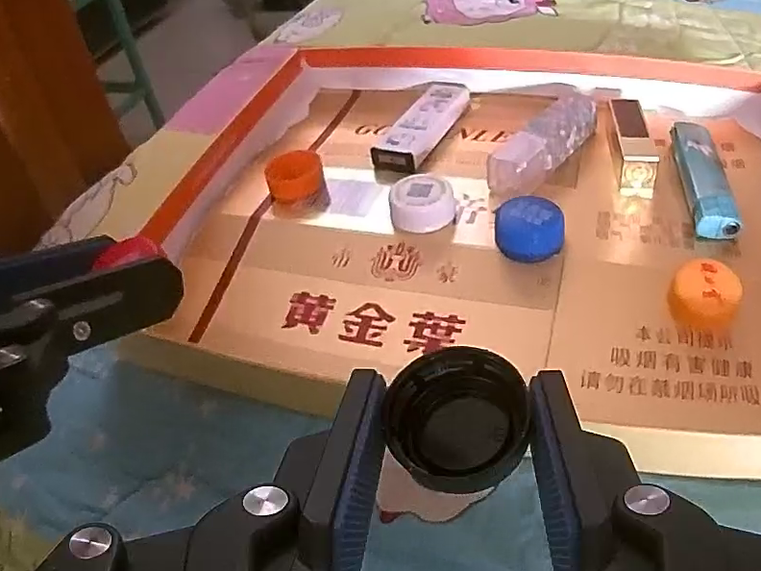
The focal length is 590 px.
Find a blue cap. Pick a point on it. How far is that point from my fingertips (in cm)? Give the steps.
Where the fingertips would meet: pixel (467, 397), depth ≈ 12.9 cm
Blue cap: pixel (528, 227), depth ≈ 24.2 cm
Ahead = object depth - fingertip depth = 24.2 - 12.9 = 11.3 cm
Right of the fingertips ≈ 2.6 cm
Down from the fingertips ≈ -3.9 cm
Straight-line distance = √(ahead² + right² + down²) = √(11.3² + 2.6² + (-3.9)²) = 12.2 cm
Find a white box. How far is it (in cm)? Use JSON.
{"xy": [421, 126], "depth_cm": 31.2}
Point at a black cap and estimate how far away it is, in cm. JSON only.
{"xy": [456, 422], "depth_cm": 11.5}
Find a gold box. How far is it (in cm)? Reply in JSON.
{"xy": [632, 148], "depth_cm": 27.4}
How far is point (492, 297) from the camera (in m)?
0.237
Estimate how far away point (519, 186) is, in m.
0.272
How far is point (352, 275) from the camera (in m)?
0.251
